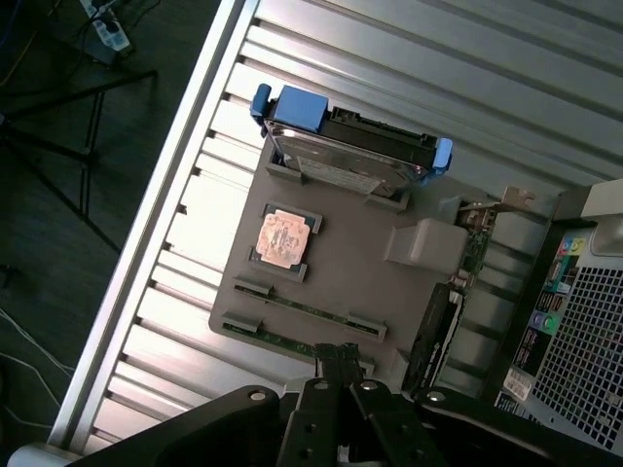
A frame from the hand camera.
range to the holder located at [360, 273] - 36.2 cm.
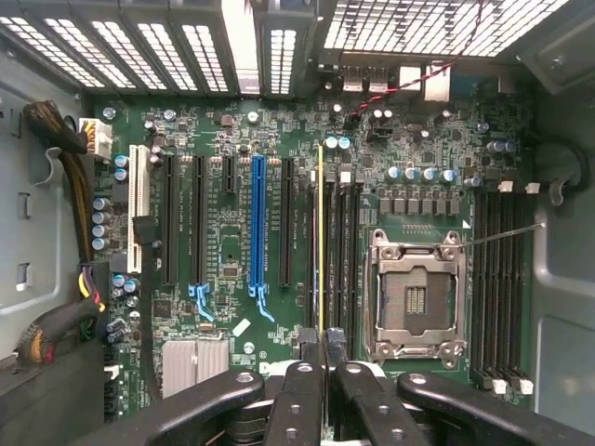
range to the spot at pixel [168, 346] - 25.3 cm.
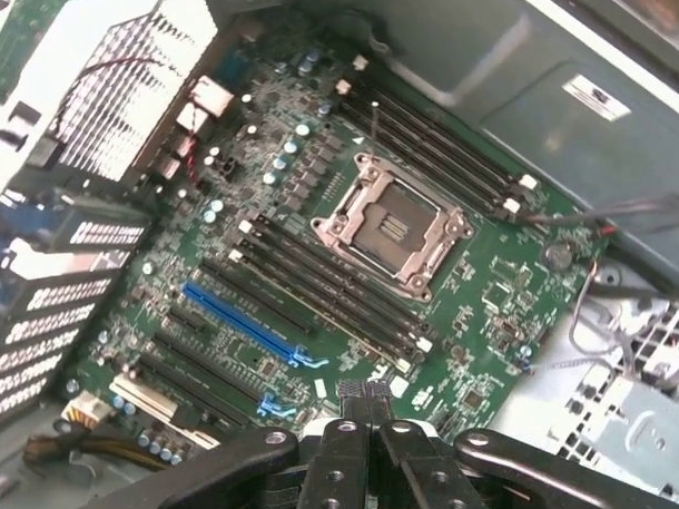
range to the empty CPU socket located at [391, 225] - 31.9 cm.
